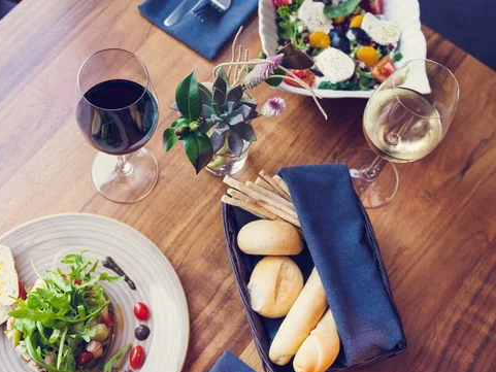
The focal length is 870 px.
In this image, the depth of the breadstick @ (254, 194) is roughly 102.0 cm.
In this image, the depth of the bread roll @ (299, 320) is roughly 97.6 cm.
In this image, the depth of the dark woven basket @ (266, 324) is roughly 100.9 cm.
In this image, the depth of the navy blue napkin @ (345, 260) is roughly 99.9 cm.
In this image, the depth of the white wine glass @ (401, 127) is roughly 102.6 cm.
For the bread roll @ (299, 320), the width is 3.3 cm.
